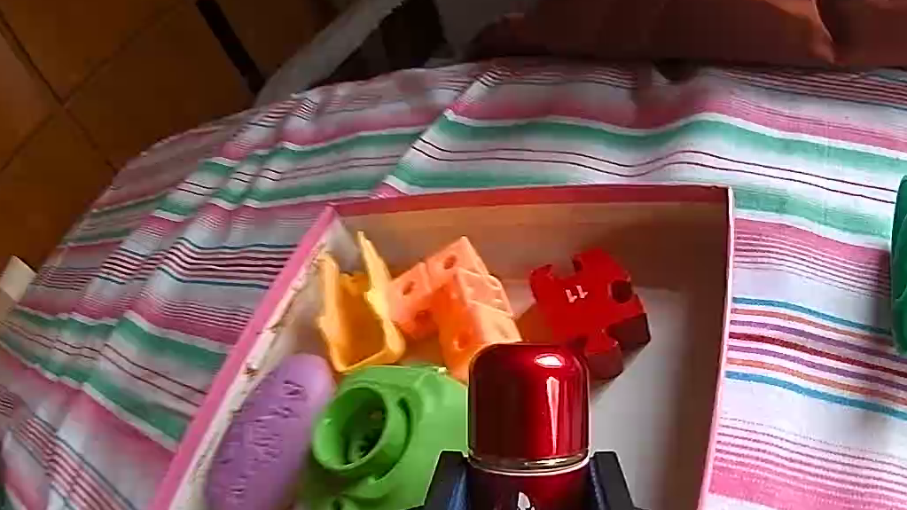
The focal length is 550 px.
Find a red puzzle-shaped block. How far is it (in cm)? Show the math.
Pixel: (592, 307)
Endpoints: (552, 334), (634, 292)
Span in the image = sqrt((634 - 552)^2 + (334 - 292)^2) = 92 px
Physical span ≈ 3.3 cm
Distance from the camera = focal length * physical span / span in the image = 550 * 3.3 / 92 = 19.7 cm
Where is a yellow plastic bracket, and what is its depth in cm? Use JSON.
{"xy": [357, 316], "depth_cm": 21.0}
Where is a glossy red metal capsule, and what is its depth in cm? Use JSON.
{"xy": [530, 502], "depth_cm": 10.7}
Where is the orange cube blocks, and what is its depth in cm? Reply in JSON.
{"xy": [459, 302], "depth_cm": 19.1}
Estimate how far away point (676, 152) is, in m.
0.243
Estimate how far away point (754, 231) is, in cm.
20.1
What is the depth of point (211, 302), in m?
0.310
